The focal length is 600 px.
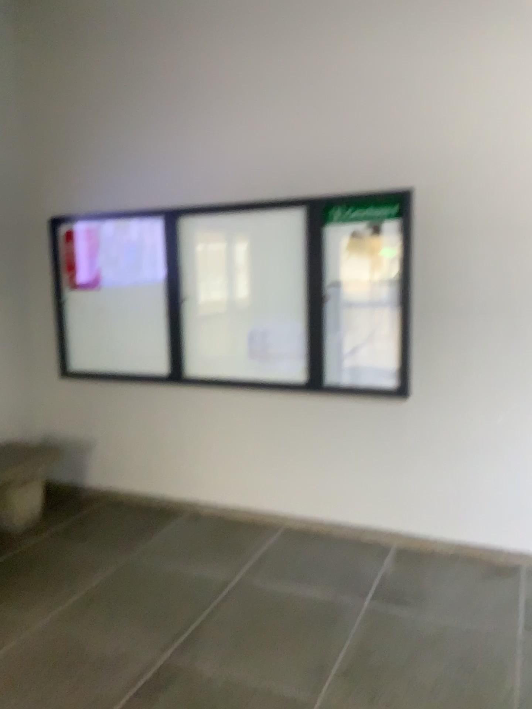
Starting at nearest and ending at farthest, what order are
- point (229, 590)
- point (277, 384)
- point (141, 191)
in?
1. point (229, 590)
2. point (277, 384)
3. point (141, 191)

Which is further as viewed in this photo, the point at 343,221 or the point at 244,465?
the point at 244,465

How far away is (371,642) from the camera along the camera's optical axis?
2520 mm

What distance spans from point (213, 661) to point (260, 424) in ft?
5.18

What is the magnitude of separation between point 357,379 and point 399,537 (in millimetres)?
937

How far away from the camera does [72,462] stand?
4340mm

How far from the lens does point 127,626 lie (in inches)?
105

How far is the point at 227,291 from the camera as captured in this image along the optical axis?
3.73m

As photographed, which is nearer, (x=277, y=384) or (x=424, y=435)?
(x=424, y=435)

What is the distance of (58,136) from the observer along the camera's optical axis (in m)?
4.12

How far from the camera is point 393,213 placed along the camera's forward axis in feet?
10.6

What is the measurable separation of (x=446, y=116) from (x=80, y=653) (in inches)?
120

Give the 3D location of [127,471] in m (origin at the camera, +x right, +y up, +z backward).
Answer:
(-0.97, -0.88, -4.24)

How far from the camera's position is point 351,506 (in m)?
3.58

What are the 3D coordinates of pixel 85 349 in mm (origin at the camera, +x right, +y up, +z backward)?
(-1279, -16, -4273)

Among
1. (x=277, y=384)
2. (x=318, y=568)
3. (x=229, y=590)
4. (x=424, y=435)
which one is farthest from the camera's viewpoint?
(x=277, y=384)

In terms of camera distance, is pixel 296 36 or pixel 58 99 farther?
pixel 58 99

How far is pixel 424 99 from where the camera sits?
3107 mm

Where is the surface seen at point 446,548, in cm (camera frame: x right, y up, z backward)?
(100, -111, -329)

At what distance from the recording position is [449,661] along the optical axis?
2395 millimetres

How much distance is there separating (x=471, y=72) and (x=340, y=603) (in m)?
2.68

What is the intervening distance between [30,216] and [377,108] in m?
2.50

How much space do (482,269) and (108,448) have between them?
2792 millimetres
